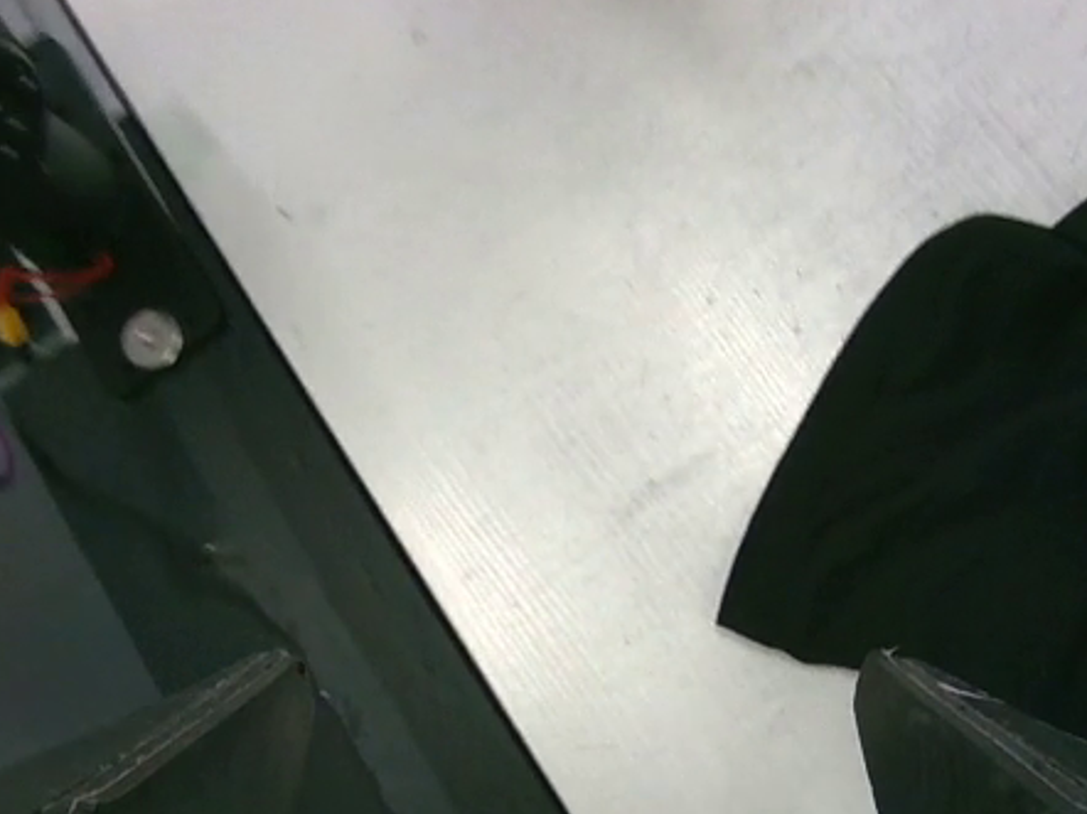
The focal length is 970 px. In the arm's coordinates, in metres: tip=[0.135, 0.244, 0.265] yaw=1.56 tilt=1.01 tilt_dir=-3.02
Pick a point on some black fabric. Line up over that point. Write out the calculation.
Black fabric: at (1073, 480)
Spot straight below the gripper: (704, 666)
Error right in the image ≈ 0.140 m
Error up in the image ≈ 0.070 m
Image right, in the arm's axes = (cos(yaw), sin(yaw)) = (cos(1.56), sin(1.56)) = (0.011, 1.000)
Image up, in the arm's axes = (-sin(yaw), cos(yaw)) = (-1.000, 0.011)
Move = error right × image right + error up × image up = 0.140 × (0.011, 1.000) + 0.070 × (-1.000, 0.011) = (-0.068, 0.141) m
Goal = tip + move = (0.135, 0.244) + (-0.068, 0.141) = (0.067, 0.385) m
Length of the move = √((-0.068)² + 0.141²) = 0.157 m
Lined up before the move (within 0.02 m)? 0.157 ≥ 0.02, so no
